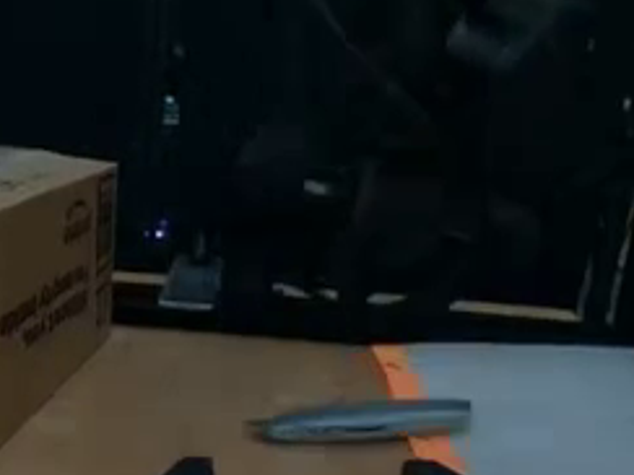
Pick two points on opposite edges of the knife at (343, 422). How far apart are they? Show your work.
Physical size ≈ 15.4 cm
Endpoints: (253, 429), (471, 414)
Size in the image = √((471 - 253)² + (429 - 414)²) = 219 px
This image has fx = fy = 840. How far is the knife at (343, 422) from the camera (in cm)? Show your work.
Depth = focal length × physical size / size in the image = 840 × 15.4 / 219 = 59.1 cm
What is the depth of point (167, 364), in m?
0.677
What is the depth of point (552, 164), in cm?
45.0
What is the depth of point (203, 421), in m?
0.578
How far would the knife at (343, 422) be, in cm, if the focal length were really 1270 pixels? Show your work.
Depth = focal length × physical size / size in the image = 1270 × 15.4 / 219 = 89.3 cm
